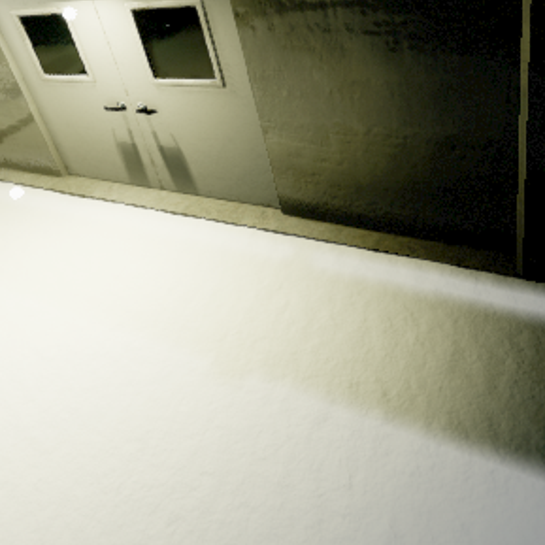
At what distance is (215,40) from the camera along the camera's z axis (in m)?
4.66

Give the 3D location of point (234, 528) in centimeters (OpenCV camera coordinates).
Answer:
(-24, 143, 372)

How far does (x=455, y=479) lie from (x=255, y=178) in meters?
3.00

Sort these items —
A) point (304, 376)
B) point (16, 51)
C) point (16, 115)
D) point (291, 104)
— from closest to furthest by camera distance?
point (304, 376), point (291, 104), point (16, 51), point (16, 115)

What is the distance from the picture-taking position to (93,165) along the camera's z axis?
667 centimetres

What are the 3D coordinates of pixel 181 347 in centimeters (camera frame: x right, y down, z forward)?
(-72, 55, 477)

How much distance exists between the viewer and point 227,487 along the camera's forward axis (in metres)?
3.91

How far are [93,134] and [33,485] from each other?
11.9 feet

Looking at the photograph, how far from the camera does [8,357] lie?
5.05 meters

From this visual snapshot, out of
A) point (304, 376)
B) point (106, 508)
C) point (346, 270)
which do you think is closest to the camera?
point (106, 508)

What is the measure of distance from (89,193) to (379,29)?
13.0 feet

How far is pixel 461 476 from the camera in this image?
3735 mm

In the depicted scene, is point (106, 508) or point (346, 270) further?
point (346, 270)

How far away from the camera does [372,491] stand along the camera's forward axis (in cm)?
375

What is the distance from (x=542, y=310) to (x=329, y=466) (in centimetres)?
183

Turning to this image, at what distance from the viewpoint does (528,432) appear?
383cm

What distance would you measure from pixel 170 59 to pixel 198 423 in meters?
3.01

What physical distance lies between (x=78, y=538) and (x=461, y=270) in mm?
3226

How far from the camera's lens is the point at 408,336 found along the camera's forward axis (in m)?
4.46

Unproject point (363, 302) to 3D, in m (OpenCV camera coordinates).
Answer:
(0.66, 0.19, 4.76)

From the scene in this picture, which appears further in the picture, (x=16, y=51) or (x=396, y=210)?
(x=16, y=51)

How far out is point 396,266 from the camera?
195 inches

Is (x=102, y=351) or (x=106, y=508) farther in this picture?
(x=102, y=351)
